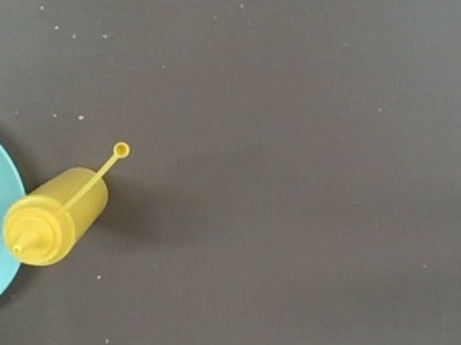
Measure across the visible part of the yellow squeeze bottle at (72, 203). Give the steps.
Actual size: about 4.2 cm
Edges: (55, 177), (89, 227)
Apparent size = sqrt((89 - 55)^2 + (227 - 177)^2) = 60 px
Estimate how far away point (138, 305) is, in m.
0.56
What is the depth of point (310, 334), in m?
0.57
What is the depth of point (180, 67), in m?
0.53
